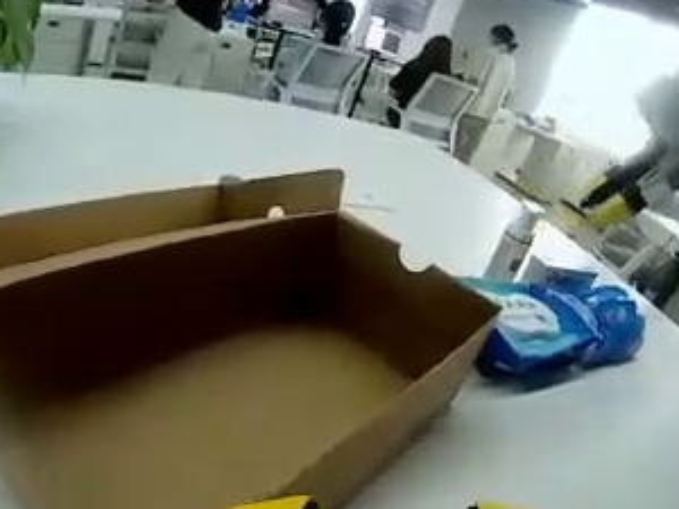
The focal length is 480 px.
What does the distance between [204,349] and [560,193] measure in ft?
14.925

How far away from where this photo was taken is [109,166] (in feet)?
1.729

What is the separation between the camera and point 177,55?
243.9cm

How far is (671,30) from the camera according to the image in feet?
11.164

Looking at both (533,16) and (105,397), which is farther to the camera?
(533,16)

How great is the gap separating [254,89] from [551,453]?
2.969m

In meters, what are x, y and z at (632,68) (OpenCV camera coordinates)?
(2.808, -1.888, 3.796)

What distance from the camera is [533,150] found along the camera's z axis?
4.279 m

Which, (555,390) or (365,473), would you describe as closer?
(365,473)

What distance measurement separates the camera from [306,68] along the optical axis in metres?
2.496

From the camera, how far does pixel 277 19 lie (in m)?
2.973

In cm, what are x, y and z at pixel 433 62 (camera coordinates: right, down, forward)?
(56.7, -122.3, 281.0)

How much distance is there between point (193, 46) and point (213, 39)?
245 millimetres

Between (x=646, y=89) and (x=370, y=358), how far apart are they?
390 mm

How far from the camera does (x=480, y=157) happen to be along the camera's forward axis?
3.926 m

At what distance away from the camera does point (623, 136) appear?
394.5 cm

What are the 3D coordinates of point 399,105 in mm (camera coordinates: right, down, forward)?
(376, -978, 3003)

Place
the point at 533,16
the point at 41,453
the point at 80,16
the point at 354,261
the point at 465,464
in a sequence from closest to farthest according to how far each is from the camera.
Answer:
the point at 41,453 < the point at 465,464 < the point at 354,261 < the point at 80,16 < the point at 533,16

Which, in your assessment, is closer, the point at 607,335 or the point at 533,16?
the point at 607,335

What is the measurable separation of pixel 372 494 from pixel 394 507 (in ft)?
0.052

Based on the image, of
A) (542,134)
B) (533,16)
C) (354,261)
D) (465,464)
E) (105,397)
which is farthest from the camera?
(533,16)

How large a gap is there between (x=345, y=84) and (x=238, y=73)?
2.460 ft

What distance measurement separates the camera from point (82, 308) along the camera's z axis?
24.5cm
